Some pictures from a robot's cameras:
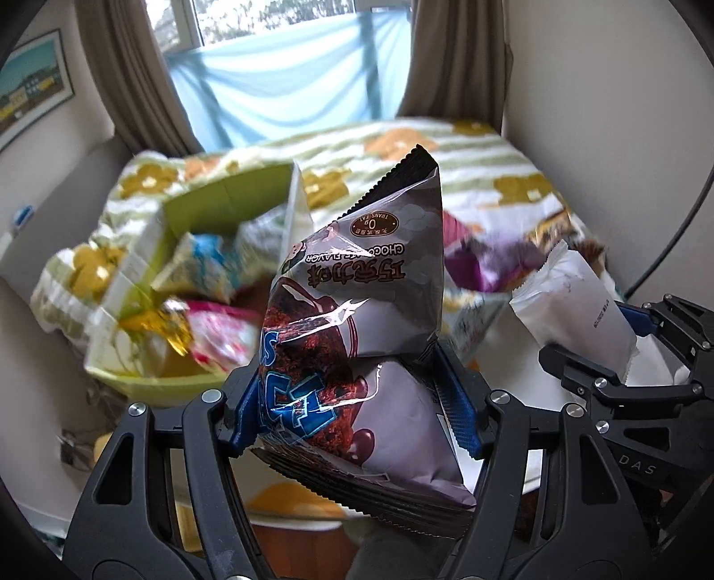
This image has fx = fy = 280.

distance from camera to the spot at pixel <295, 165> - 34.1 centimetres
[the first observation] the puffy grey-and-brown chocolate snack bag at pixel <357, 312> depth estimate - 8.1 centimetres
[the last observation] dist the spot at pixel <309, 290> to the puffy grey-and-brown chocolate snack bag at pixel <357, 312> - 1.8 centimetres
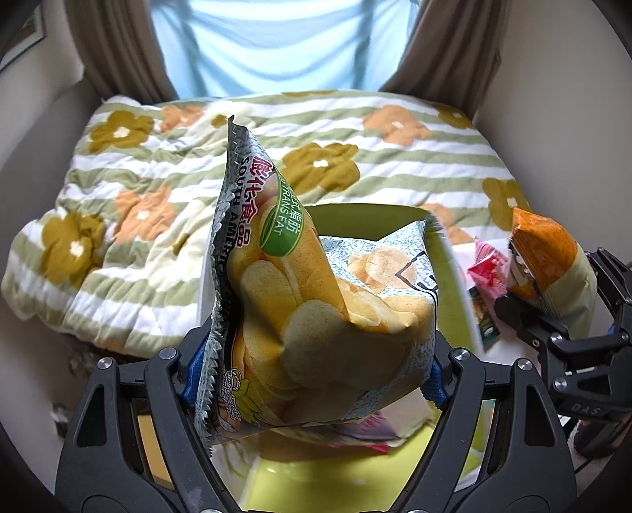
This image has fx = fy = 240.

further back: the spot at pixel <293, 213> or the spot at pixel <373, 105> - the spot at pixel <373, 105>
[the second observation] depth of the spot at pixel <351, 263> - 9.1 centimetres
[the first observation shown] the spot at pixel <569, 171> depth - 73.0 centimetres
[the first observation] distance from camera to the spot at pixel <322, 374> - 7.8 centimetres
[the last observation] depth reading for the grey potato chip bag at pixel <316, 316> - 6.1 centimetres
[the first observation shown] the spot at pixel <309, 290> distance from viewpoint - 8.7 centimetres
